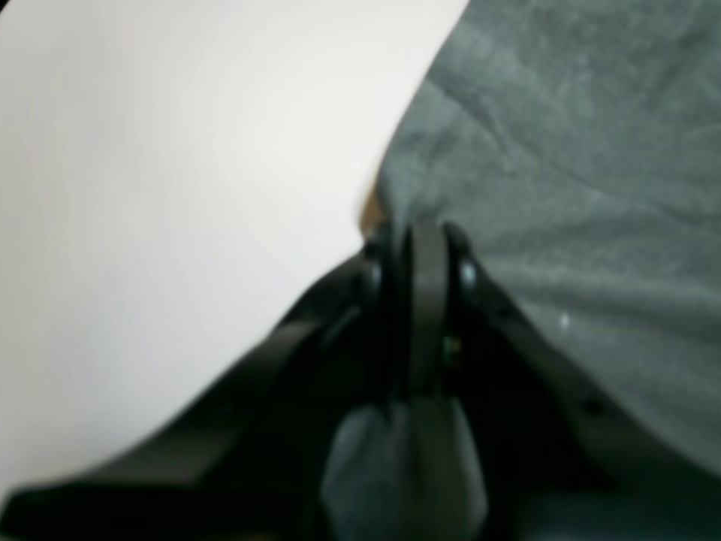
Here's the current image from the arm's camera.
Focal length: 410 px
Tell me the distance from the viewpoint to the point at x=63, y=125. A rough figure will do. -> About 16 centimeters
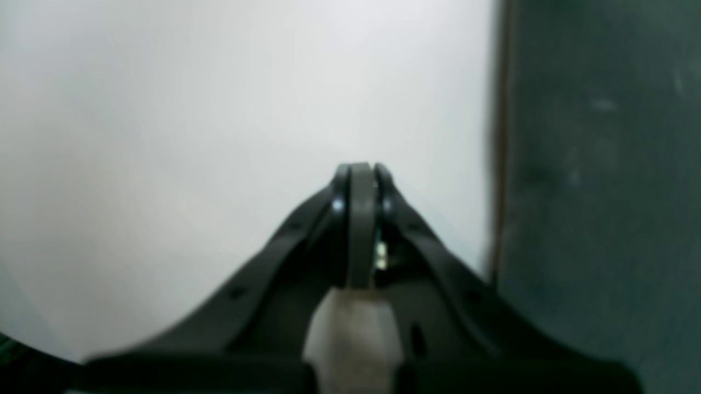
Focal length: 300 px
Tell me the distance from the viewpoint to the point at x=257, y=232. A rough figure will do. -> About 12 centimeters
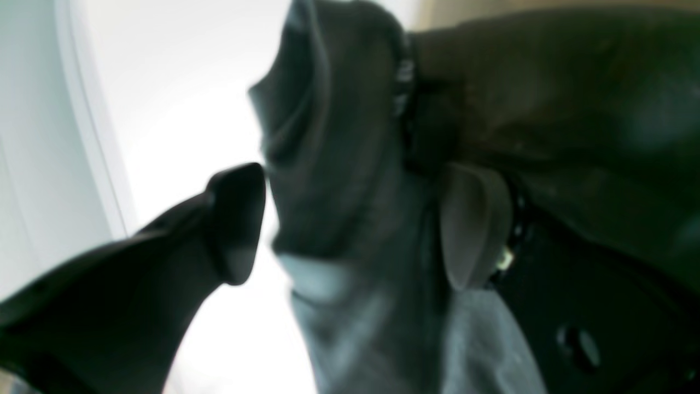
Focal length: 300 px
Tell me the distance from the viewpoint to the point at x=16, y=132. A rough figure will do. -> About 36 centimeters
